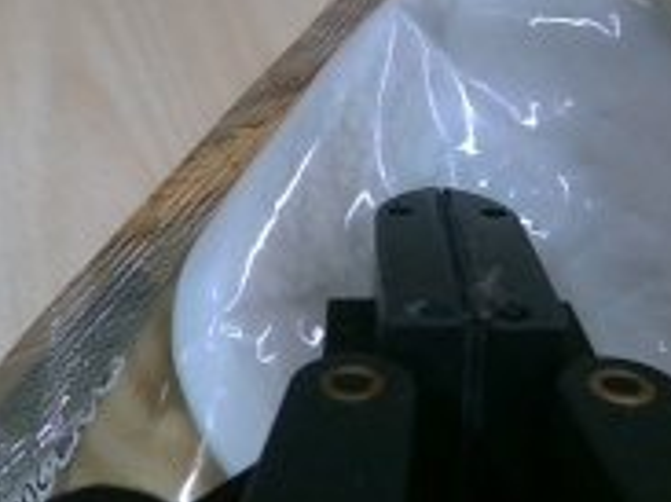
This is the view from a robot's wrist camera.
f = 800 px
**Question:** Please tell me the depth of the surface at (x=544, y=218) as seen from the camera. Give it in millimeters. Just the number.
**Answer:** 123

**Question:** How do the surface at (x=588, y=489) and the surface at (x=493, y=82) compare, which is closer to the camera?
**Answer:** surface at (x=588, y=489)

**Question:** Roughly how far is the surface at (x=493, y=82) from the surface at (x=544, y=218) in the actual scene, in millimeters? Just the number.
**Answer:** 23

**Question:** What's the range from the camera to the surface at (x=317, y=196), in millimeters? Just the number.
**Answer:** 118

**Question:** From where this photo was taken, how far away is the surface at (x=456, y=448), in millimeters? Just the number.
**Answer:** 77

